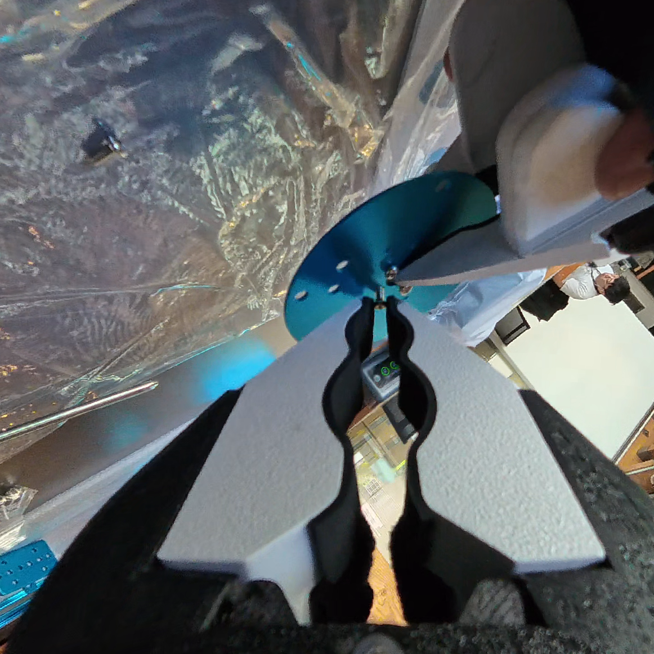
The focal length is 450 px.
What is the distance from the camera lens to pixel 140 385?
22.7cm

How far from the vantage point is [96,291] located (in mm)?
151

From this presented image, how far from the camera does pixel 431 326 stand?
115mm

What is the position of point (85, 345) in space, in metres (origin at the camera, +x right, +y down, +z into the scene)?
(-0.083, 0.008, 0.173)

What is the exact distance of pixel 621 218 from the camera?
107 mm

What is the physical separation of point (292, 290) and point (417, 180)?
4.6cm

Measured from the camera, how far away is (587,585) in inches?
2.16

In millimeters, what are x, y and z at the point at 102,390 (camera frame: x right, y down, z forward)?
(-95, 28, 211)

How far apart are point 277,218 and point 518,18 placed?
0.103 meters

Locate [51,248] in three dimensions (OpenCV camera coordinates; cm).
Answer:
(-6.8, -1.9, 12.6)

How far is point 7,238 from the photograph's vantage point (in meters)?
0.115

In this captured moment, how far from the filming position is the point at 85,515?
365 mm

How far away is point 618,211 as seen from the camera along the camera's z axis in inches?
4.24

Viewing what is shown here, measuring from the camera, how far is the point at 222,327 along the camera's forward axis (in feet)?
0.757
